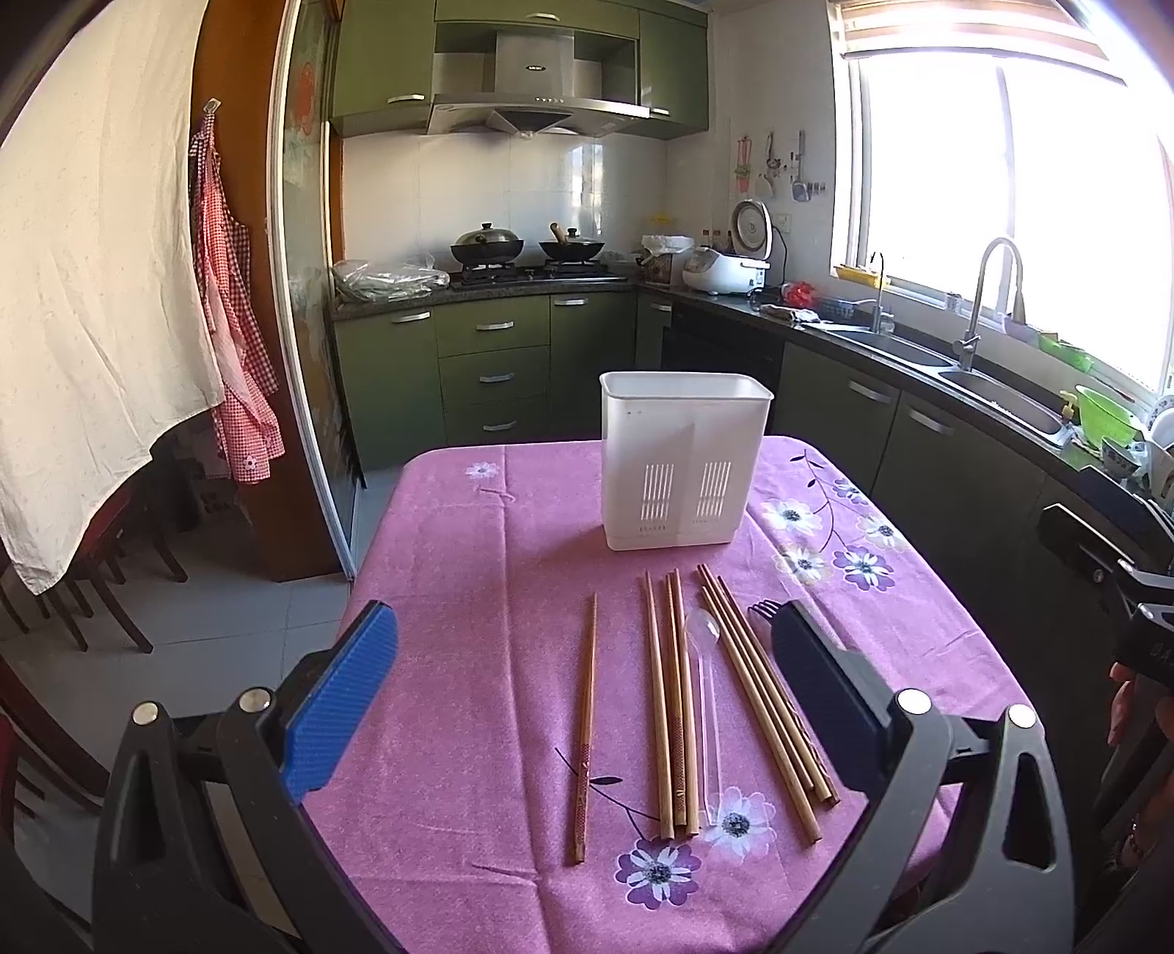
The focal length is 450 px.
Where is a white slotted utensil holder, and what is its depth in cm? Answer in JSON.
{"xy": [684, 461], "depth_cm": 37.9}
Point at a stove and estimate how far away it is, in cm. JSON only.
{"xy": [529, 272], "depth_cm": 186.1}
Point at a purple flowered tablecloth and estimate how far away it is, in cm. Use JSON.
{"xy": [500, 558], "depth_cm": 41.8}
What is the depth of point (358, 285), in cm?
147.1
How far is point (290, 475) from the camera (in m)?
1.117
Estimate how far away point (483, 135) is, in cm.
169.3
